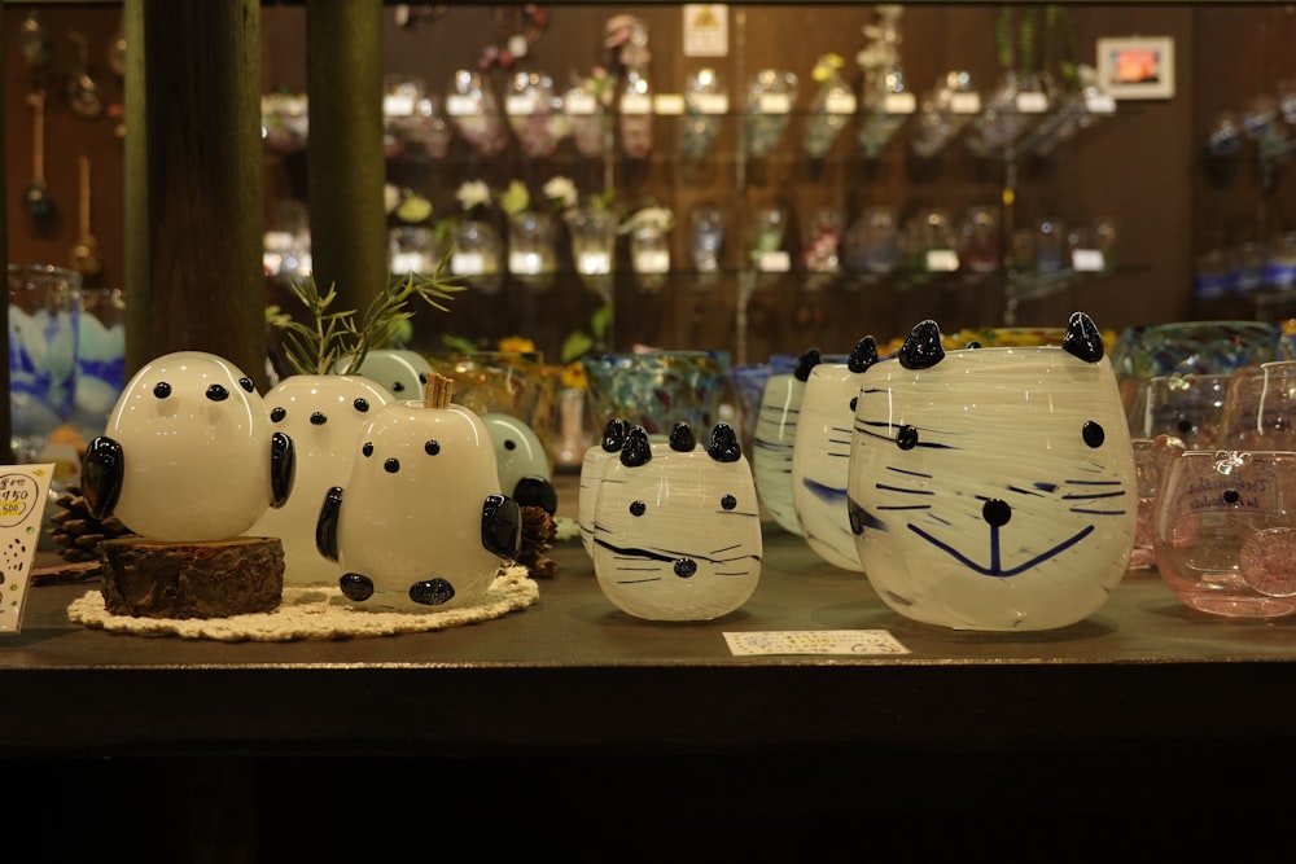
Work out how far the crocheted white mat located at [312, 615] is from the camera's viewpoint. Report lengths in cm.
63.8
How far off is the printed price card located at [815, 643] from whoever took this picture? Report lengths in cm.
59.5
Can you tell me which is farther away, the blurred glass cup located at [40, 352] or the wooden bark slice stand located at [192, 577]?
blurred glass cup
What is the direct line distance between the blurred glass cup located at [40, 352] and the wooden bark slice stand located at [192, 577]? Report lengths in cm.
29.1
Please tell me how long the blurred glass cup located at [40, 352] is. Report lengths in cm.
9.4
